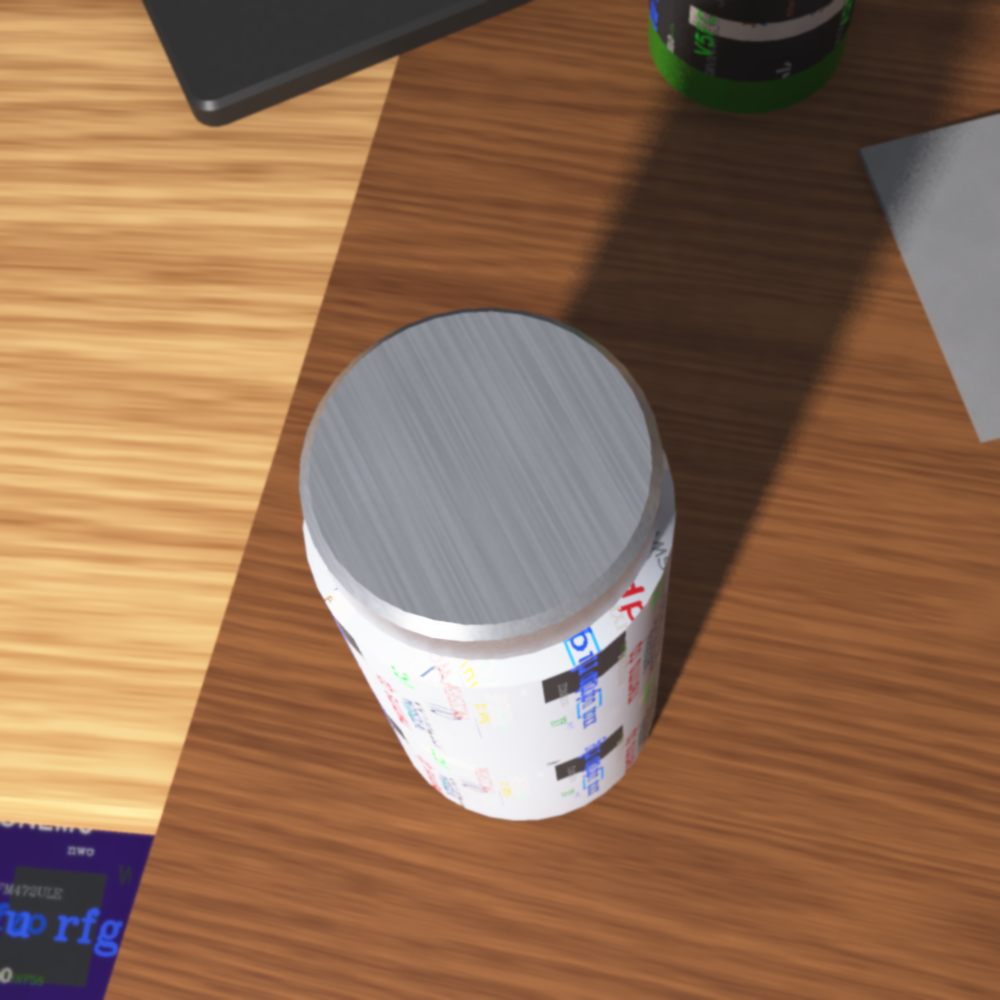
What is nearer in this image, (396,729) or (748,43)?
(396,729)

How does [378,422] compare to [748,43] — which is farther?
[748,43]

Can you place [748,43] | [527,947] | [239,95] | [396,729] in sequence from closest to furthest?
1. [396,729]
2. [527,947]
3. [748,43]
4. [239,95]

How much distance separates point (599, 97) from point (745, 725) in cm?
19.9

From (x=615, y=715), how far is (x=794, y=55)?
21.9cm

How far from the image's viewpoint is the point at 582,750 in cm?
31.5

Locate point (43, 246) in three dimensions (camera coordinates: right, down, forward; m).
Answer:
(-0.138, -0.077, 0.450)

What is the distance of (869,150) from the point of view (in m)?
0.439

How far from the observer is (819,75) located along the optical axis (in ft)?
1.458

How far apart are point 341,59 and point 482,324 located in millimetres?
226

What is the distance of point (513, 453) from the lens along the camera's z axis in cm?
25.2

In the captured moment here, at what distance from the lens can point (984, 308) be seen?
0.416 metres

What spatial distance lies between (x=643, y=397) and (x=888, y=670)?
15.7 centimetres

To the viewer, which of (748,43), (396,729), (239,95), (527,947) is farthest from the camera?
(239,95)

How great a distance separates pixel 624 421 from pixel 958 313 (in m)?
0.198

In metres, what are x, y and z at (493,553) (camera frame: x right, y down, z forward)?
(-0.001, 0.009, 0.245)

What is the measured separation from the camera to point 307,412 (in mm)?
420

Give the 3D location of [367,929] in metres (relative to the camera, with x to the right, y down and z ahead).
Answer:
(-0.032, 0.105, 0.364)

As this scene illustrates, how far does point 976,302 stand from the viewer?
417 millimetres

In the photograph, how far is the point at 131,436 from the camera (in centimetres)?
42.3

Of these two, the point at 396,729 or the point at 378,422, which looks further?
the point at 396,729

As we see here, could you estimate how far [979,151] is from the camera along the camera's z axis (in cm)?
43.6
